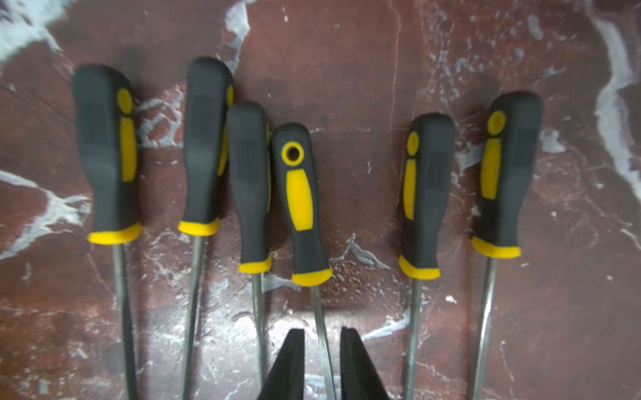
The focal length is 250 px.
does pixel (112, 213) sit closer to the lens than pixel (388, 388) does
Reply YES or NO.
YES
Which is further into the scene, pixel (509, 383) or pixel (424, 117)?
pixel (509, 383)
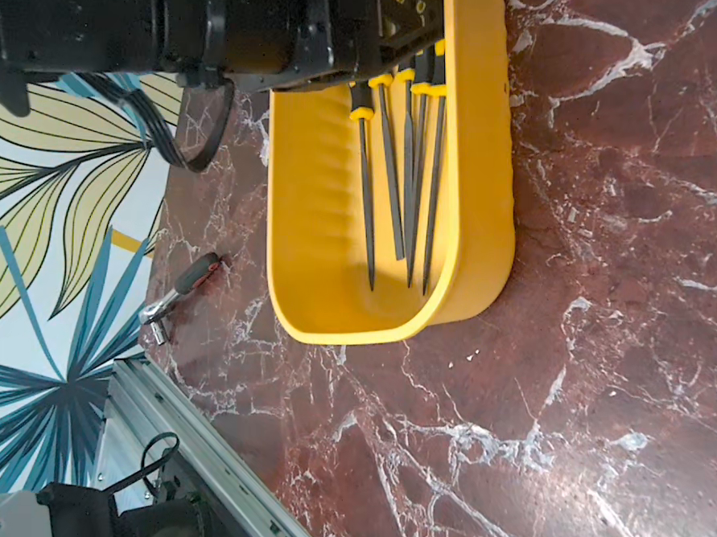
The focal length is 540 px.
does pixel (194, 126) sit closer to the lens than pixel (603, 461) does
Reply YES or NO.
NO
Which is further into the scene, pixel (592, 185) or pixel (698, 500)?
pixel (592, 185)
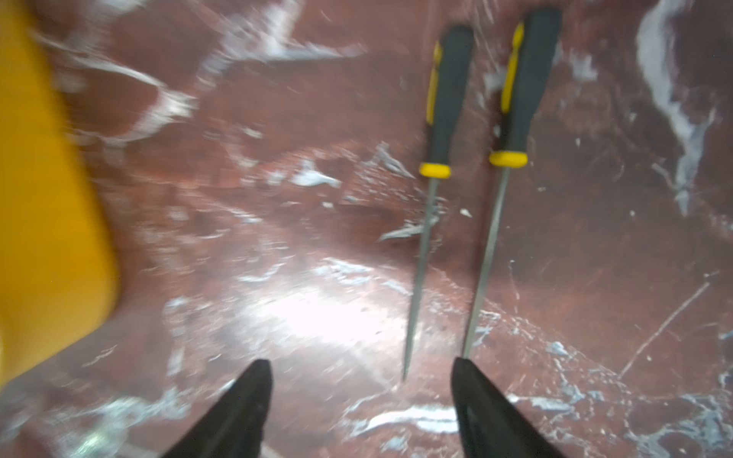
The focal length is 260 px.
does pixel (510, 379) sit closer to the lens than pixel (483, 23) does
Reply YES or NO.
NO
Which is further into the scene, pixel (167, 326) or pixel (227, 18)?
pixel (167, 326)
